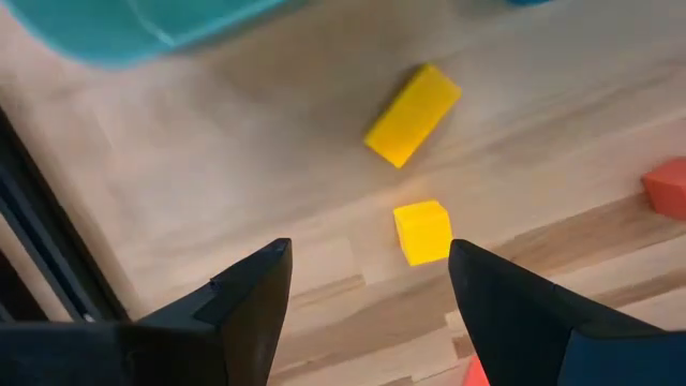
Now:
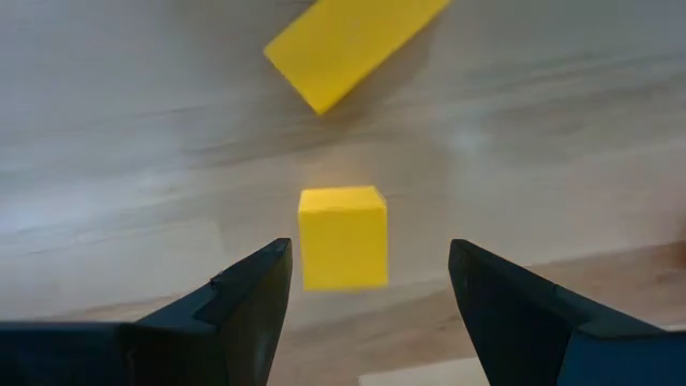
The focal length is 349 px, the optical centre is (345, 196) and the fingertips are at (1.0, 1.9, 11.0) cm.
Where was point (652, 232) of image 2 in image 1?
[620, 190]
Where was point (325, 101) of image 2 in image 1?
[401, 160]
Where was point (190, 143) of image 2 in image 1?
[326, 196]
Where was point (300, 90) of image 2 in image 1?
[387, 157]
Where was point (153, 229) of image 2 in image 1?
[309, 248]
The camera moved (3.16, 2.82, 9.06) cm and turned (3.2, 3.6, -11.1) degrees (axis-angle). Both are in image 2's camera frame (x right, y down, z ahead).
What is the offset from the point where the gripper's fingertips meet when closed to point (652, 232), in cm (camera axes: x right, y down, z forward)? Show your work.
Same point in image 1: (620, 190)
Lens distortion: small
Without the rotation = (620, 190) rotated by (-3.2, -3.6, 11.1) degrees = (582, 258)
Shift in x = 582 - 652 = -70 px
Pixels from centre = 582 - 345 = 237 px
Depth = (focal length * move right - pixels from centre * move ahead) / shift = (349 * 3.16 - 237 * 9.06) / (-70) = (1102.84 - 2147.22) / (-70) = -1044.38 / (-70) = 14.9 cm
Right of the camera ≈ 13.3 cm
Down from the camera ≈ 1.6 cm
Offset = (right, down, depth) - fingertips = (13.3, 1.6, 14.9) - (1.0, 1.9, 11.0) = (12.3, -0.3, 3.9) cm
Would closing now pinch that exact spot? no
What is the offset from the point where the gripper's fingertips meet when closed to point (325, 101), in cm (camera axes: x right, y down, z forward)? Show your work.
Same point in image 1: (401, 160)
Lens distortion: small
Without the rotation = (401, 160) rotated by (-3.2, -3.6, 11.1) degrees = (383, 189)
Shift in y = 189 - 101 = 88 px
Pixels from centre = 189 - 196 = -7 px
Depth = (focal length * move down - pixels from centre * move ahead) / shift = (349 * 2.82 - (-7) * 9.06) / 88 = (984.18 - (-63.42)) / 88 = 1047.6 / 88 = 11.9 cm
Right of the camera = (x - centre x) * depth / focal length = (325 - 345) * 11.9 / 349 = -0.7 cm
Down from the camera = (y - centre y) * depth / focal length = (101 - 196) * 11.9 / 349 = -3.2 cm
Offset = (right, down, depth) - fingertips = (-0.7, -3.2, 11.9) - (1.0, 1.9, 11.0) = (-1.7, -5.1, 0.9) cm
Would closing now pinch that exact spot? no
